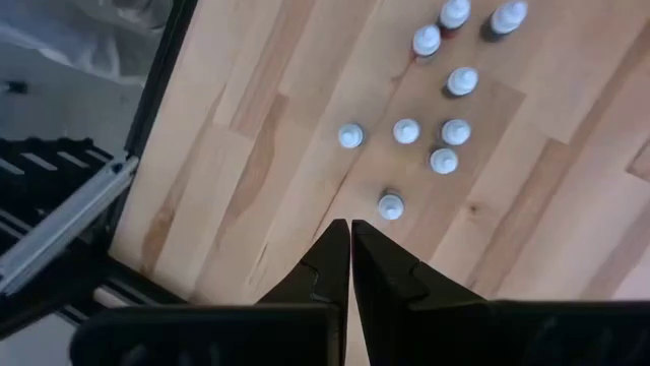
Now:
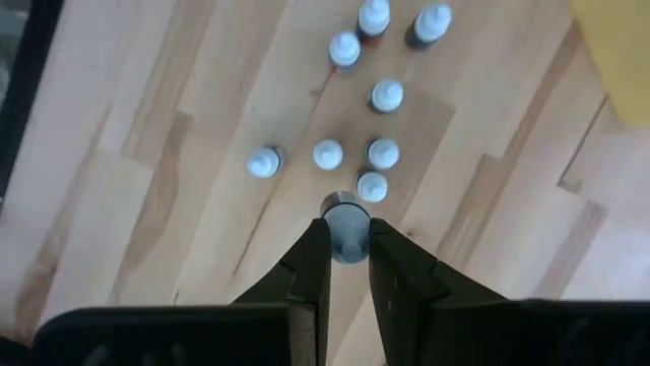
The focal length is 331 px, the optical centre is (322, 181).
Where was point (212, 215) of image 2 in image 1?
[300, 181]
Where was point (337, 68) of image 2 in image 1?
[417, 57]
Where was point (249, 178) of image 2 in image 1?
[337, 148]
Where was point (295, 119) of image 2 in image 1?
[376, 101]
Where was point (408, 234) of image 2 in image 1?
[473, 208]
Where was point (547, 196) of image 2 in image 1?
[614, 180]
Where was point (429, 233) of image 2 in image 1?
[493, 206]
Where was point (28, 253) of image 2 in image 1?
[154, 204]
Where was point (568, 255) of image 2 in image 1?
[634, 239]
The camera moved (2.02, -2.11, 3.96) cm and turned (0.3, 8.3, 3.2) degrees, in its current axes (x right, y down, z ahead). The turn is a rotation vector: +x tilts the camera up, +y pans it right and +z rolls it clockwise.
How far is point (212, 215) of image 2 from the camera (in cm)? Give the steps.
In image 1: (300, 181)
Lens distortion: small
Without the rotation = (300, 181) rotated by (-0.3, -8.3, -3.2) degrees = (251, 185)
Disparity in x = 251 − 212 = 39 px
Pixels from centre = 251 − 322 = -71 px
Depth = (focal length × move right − pixels from centre × move ahead) / disparity = (331 × 2.02 − (-71) × 3.96) / 39 = (668.62 − (-281.16)) / 39 = 949.78 / 39 = 24.4 cm
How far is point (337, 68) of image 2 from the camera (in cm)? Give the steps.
In image 1: (417, 57)
Lens distortion: small
Without the rotation = (417, 57) rotated by (-0.3, -8.3, -3.2) degrees = (360, 59)
Disparity in x = 360 − 337 = 23 px
Pixels from centre = 360 − 322 = 38 px
Depth = (focal length × move right − pixels from centre × move ahead) / disparity = (331 × 2.02 − 38 × 3.96) / 23 = (668.62 − 150.48) / 23 = 518.14 / 23 = 22.5 cm
